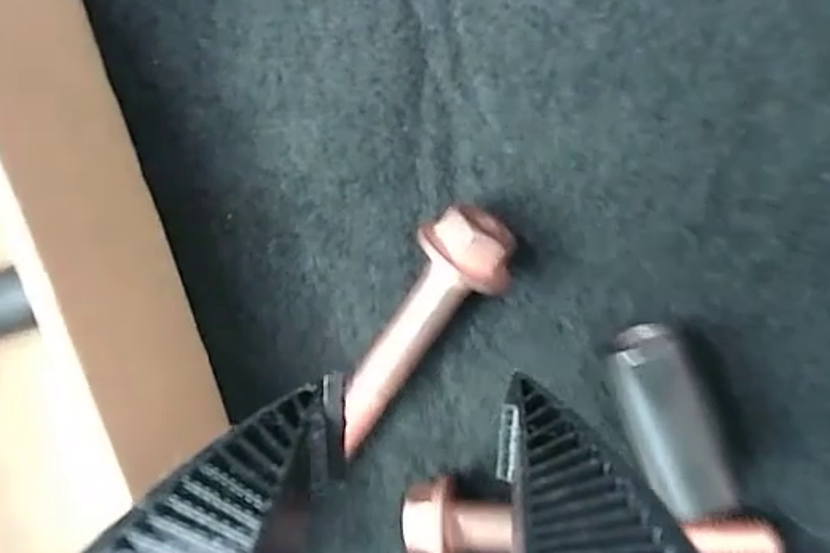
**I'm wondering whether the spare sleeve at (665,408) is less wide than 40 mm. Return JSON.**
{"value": true}

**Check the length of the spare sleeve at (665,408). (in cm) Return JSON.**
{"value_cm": 4.0}

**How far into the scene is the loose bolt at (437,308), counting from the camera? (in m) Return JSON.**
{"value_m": 0.150}

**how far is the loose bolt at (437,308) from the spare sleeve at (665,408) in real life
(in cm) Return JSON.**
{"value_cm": 4.8}

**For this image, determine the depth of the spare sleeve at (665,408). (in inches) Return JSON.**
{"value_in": 5.5}

